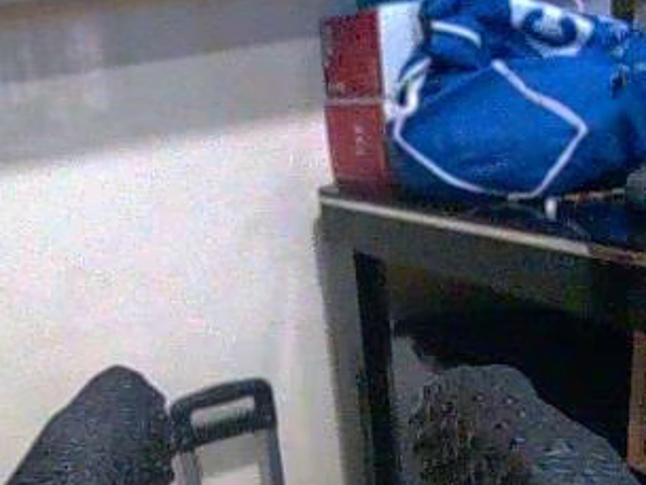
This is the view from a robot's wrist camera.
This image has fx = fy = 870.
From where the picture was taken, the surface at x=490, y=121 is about 86.5 centimeters away.
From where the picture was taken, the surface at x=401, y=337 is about 117.4 centimeters away.
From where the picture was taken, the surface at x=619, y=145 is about 87.2 centimeters away.
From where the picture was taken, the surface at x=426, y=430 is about 9.9 centimeters away.
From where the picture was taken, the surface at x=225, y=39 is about 105.7 centimeters away.
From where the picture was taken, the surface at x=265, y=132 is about 108.8 centimeters away.
